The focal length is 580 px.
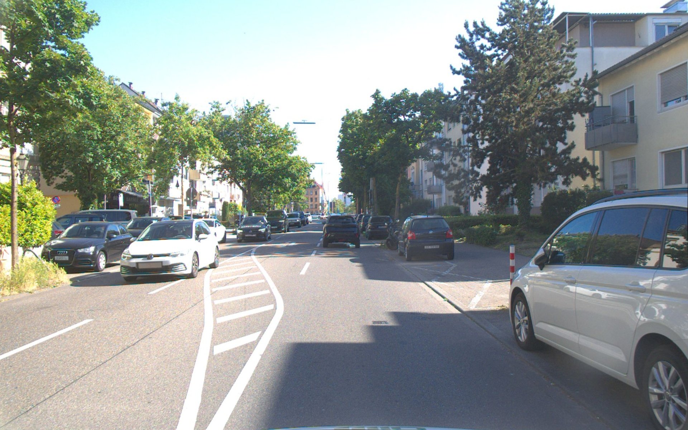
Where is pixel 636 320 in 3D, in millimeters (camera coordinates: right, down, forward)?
(2120, 770, 4282)

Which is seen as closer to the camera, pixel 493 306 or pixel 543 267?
pixel 543 267

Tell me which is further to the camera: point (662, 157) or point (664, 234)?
point (662, 157)

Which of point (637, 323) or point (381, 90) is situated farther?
point (381, 90)

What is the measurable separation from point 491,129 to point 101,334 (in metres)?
21.6

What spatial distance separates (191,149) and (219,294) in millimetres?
20724

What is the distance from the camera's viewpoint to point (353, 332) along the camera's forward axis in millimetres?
7719

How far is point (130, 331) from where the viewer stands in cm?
770

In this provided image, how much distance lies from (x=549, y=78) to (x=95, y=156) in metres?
26.8

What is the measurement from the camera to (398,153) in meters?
25.8

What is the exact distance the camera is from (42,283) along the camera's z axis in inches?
535

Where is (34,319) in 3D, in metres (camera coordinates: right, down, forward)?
(-5.01, 1.63, 9.19)

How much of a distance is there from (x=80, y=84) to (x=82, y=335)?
6.63 meters

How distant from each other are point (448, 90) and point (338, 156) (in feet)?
42.8

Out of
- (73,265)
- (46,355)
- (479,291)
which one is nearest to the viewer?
(46,355)

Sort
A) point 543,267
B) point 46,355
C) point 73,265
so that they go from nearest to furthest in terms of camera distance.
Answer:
point 543,267
point 46,355
point 73,265

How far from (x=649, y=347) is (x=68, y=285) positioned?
13.7 m

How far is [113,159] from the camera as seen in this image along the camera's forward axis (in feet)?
121

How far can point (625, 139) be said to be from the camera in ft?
85.7

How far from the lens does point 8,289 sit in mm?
12547

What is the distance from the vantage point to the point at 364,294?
1120cm

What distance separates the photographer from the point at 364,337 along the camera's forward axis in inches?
287

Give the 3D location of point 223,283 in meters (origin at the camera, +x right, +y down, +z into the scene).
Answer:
(-2.81, 1.53, 12.85)
